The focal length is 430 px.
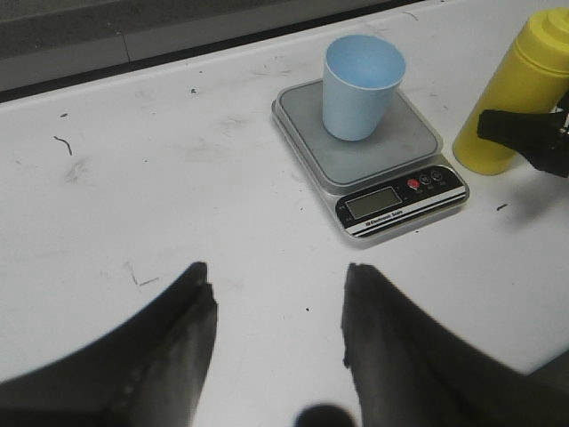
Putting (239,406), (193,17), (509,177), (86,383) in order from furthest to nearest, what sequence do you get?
(193,17), (509,177), (239,406), (86,383)

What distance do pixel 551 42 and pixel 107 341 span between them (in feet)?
1.325

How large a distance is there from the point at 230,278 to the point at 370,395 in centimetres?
30.8

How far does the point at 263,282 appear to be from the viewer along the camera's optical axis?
1.305 ft

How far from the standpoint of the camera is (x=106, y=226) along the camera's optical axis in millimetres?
419

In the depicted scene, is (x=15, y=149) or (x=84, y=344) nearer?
(x=84, y=344)

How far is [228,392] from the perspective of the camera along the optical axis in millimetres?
344

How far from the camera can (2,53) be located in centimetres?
46.0

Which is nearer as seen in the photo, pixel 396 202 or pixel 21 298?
pixel 21 298

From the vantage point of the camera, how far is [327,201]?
0.430 meters

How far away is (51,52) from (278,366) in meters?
0.408

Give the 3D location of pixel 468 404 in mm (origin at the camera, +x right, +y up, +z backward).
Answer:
(26, -30, -62)

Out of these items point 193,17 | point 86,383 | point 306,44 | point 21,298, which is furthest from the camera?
point 306,44

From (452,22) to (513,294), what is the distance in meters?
0.427

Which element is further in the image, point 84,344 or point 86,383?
point 84,344

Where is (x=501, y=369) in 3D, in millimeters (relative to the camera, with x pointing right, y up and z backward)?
(35, -29, -72)

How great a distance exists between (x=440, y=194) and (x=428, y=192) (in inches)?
0.50

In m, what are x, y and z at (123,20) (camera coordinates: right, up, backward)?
(-0.180, 0.192, -0.487)

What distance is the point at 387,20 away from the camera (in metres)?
0.645

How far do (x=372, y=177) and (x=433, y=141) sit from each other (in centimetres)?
8.6

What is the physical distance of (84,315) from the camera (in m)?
0.370

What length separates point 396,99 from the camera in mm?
495

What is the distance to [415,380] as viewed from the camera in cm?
7.6
